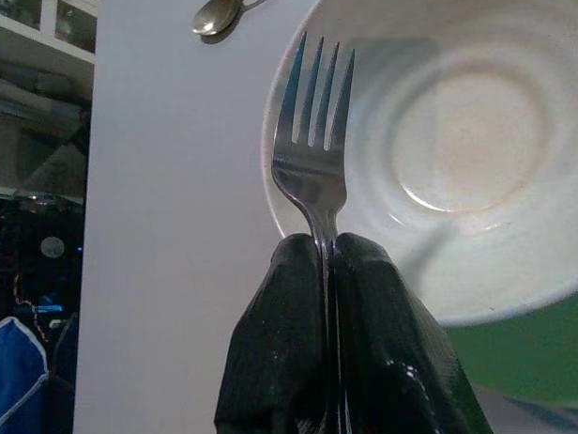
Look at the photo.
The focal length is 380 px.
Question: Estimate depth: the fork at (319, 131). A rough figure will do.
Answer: 13 cm.

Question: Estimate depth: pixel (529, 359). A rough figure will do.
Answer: 15 cm.

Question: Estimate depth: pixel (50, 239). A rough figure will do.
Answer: 82 cm.

